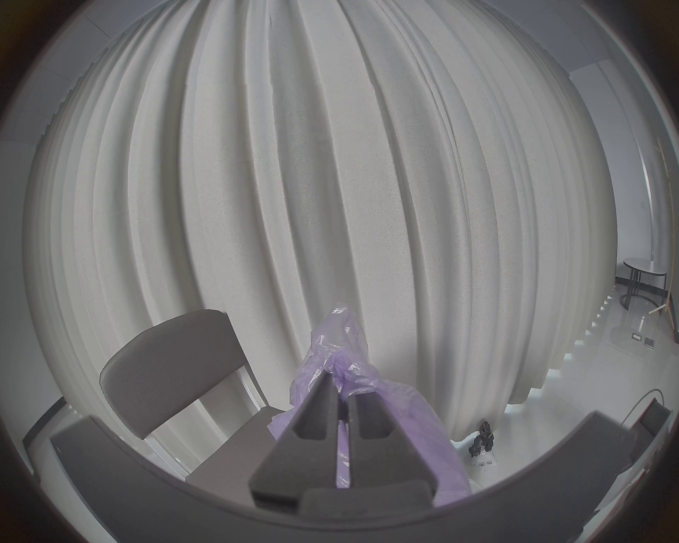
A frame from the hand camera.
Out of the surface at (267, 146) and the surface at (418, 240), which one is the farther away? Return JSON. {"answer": "surface at (418, 240)"}
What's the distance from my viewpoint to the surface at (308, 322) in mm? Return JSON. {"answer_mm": 368}
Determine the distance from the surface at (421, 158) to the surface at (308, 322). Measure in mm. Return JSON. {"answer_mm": 469}
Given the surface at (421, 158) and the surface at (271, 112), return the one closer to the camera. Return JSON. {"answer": "surface at (271, 112)"}
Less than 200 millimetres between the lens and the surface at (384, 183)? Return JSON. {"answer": false}
